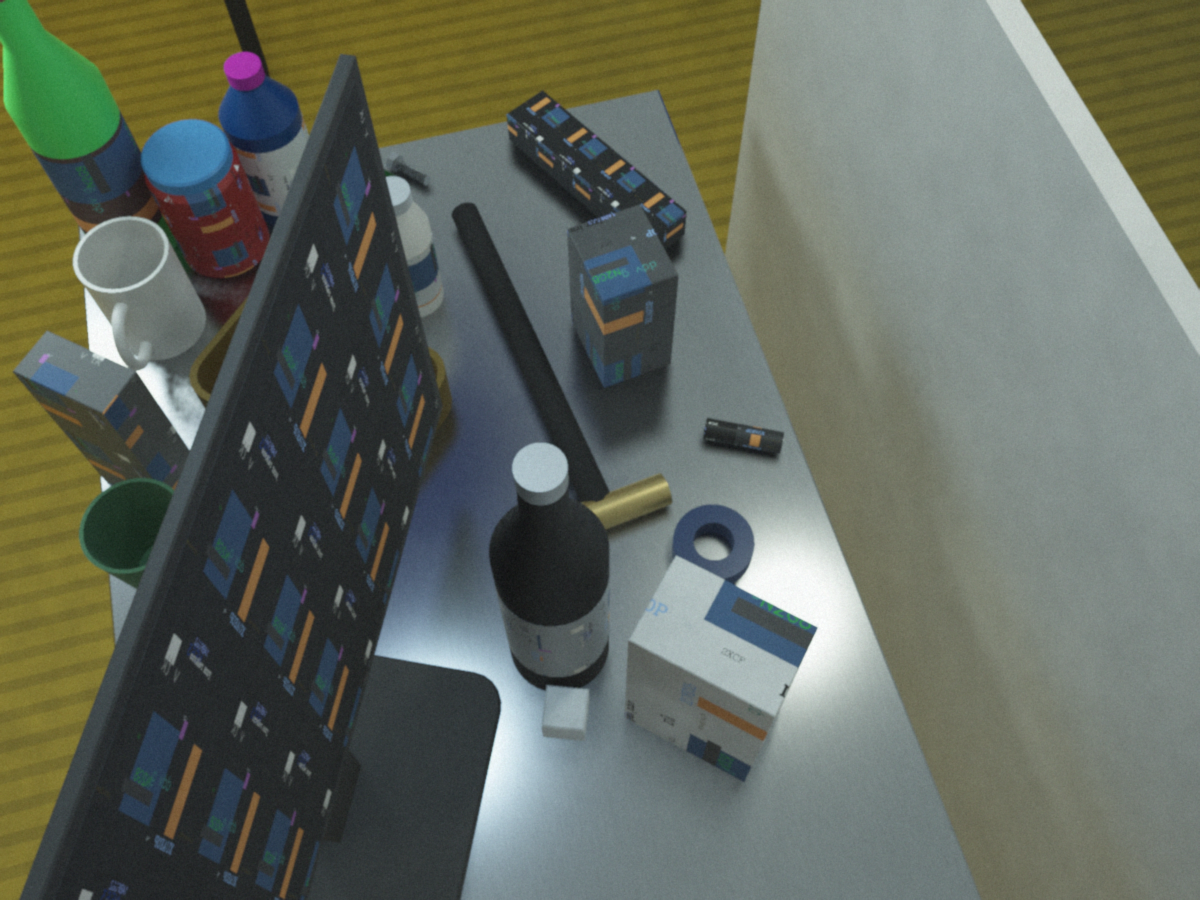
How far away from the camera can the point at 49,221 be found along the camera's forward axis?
2.14 meters

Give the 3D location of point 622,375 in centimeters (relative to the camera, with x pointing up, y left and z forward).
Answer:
(6.3, -1.9, 100.9)

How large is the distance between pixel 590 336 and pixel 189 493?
551 millimetres

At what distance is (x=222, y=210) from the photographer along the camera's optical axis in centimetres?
99.4

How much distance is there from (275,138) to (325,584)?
1.601 feet

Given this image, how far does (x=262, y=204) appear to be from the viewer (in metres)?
1.07

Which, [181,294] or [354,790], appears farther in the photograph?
[181,294]

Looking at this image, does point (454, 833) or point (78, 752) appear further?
point (454, 833)

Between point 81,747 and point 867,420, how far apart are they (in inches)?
32.55

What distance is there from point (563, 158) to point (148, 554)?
50.0cm

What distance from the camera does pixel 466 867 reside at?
2.712 feet

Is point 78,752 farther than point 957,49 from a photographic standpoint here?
No

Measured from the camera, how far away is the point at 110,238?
98.7 cm

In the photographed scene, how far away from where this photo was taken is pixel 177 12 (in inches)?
93.91

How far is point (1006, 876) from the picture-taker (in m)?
1.05

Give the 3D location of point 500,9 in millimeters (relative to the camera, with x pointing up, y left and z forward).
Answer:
(886, 200, 2384)

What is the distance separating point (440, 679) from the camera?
88.7cm

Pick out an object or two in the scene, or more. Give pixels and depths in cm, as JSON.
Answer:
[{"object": "block", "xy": [565, 713], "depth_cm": 85.3}, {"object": "jar", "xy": [205, 198], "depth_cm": 97.5}]
